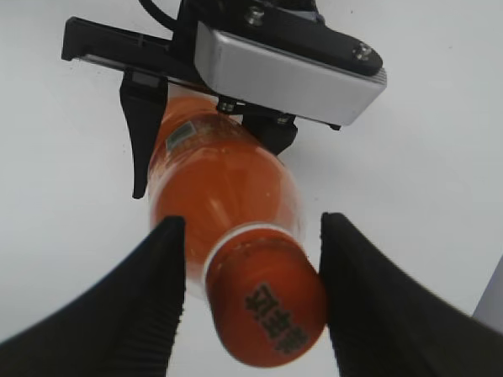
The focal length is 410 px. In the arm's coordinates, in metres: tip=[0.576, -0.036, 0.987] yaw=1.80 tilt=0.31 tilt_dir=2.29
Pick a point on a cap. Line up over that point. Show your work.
Cap: pixel (271, 305)
Spot straight below the gripper: (255, 245)
Gap right in the image ≈ -0.006 m (as if seen from straight overhead; perspective puts the point's pixel right of the landing spot)
Gap up in the image ≈ 0.004 m
Image right, in the arm's axes = (cos(yaw), sin(yaw)) = (cos(1.80), sin(1.80)) = (-0.227, 0.974)
Image up, in the arm's axes = (-sin(yaw), cos(yaw)) = (-0.974, -0.227)
Move = gap right × image right + gap up × image up = -0.006 × (-0.227, 0.974) + 0.004 × (-0.974, -0.227) = (-0.003, -0.007) m
Target = tip + move = (0.576, -0.036) + (-0.003, -0.007) = (0.573, -0.043) m
Distance to move = √((-0.003)² + (-0.007)²) = 0.008 m
Lined up before the move (within 0.02 m)? 0.008 < 0.02, so yes
